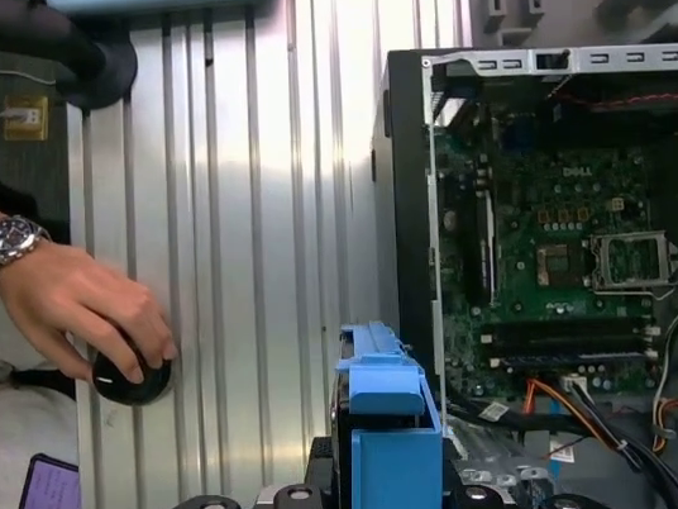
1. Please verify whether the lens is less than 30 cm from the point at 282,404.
no
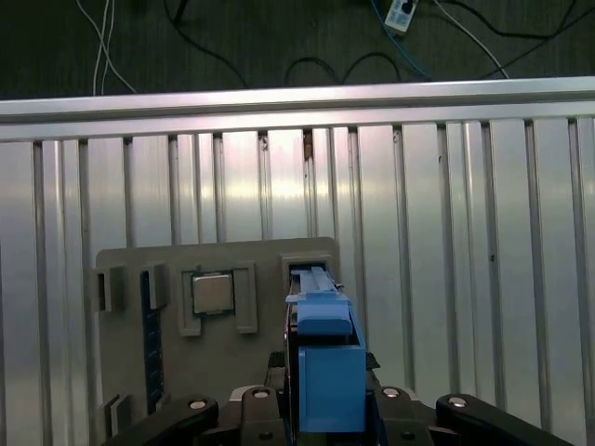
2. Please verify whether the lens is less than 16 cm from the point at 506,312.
no
